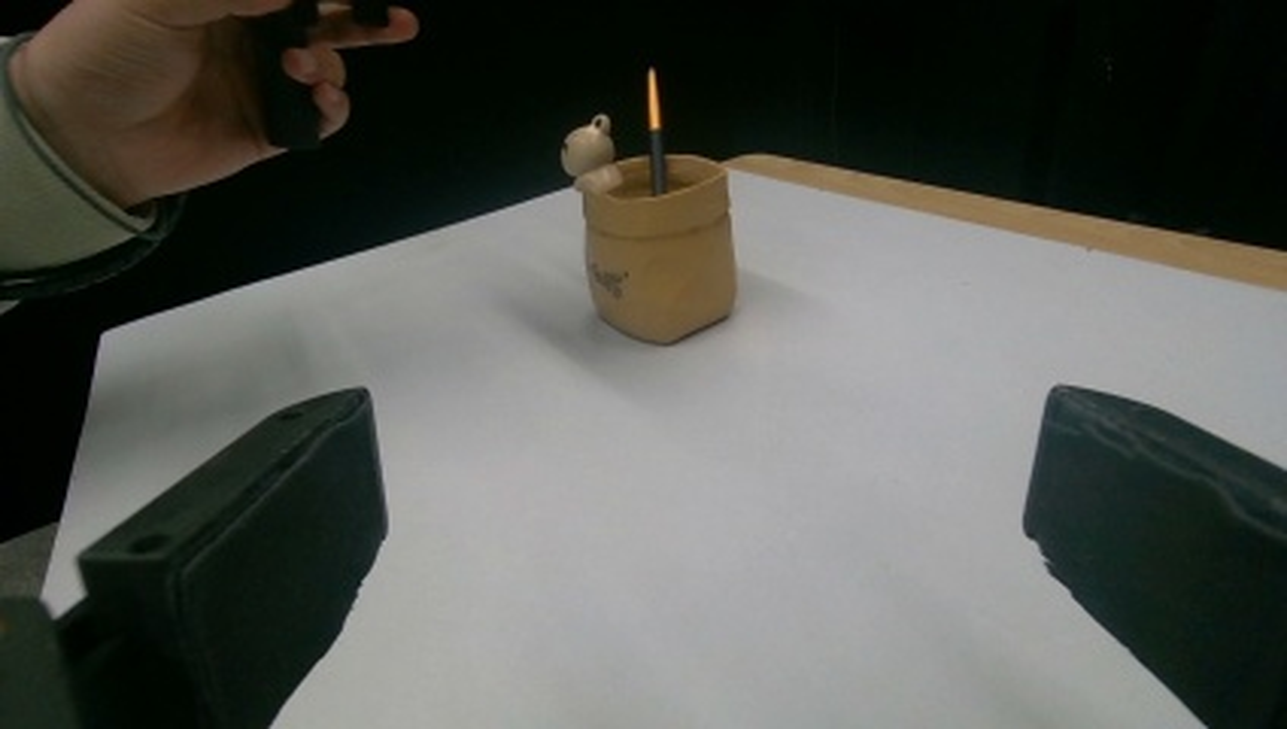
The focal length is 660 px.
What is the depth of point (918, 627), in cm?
18.4
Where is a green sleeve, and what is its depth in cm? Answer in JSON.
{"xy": [56, 226], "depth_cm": 28.0}
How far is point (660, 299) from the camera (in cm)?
32.5
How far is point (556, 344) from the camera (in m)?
0.355
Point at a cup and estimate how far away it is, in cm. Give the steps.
Location: (660, 253)
Edge pixels: (656, 197), (667, 342)
Size in pixels = √((667 - 656)² + (342 - 197)²) = 145 px
Actual size ≈ 7.3 cm
Distance from the camera = focal length · actual size / size in pixels = 660 · 7.3 / 145 = 33.2 cm
